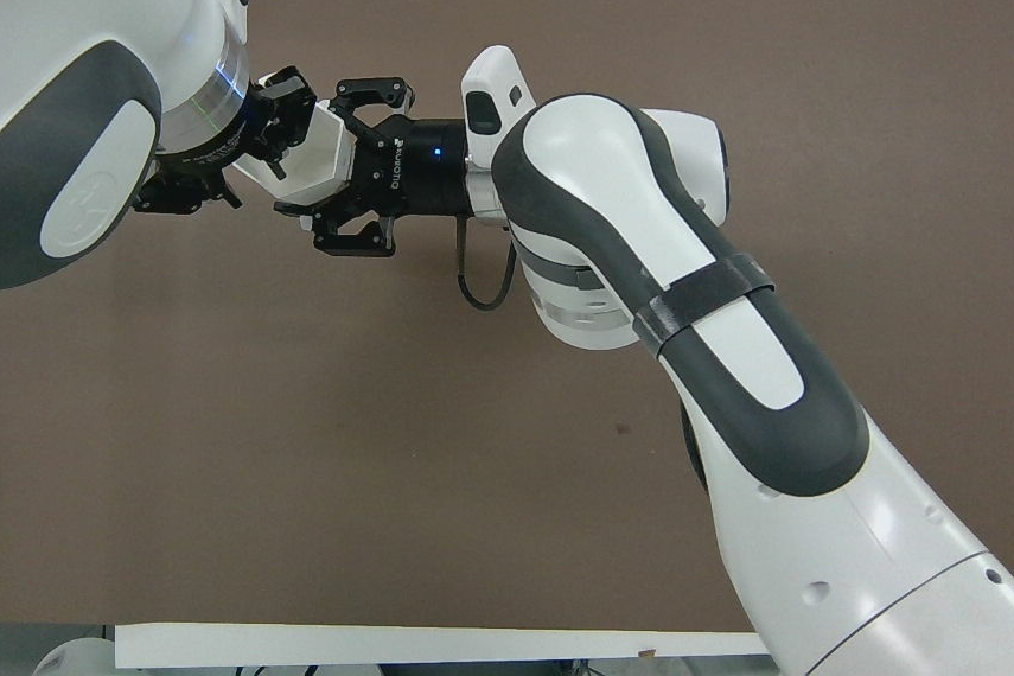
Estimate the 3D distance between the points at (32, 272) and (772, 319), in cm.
32.0
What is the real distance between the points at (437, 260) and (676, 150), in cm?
36.6
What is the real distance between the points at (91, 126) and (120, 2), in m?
0.049
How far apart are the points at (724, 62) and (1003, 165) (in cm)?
31.5
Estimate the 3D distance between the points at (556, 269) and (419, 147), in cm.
17.6
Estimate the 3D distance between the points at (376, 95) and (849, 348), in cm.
55.7
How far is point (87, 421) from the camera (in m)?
0.827
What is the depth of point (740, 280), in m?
0.389
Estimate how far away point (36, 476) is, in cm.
82.0
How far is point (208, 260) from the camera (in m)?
0.850
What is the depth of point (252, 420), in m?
0.839
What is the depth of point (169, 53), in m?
0.353
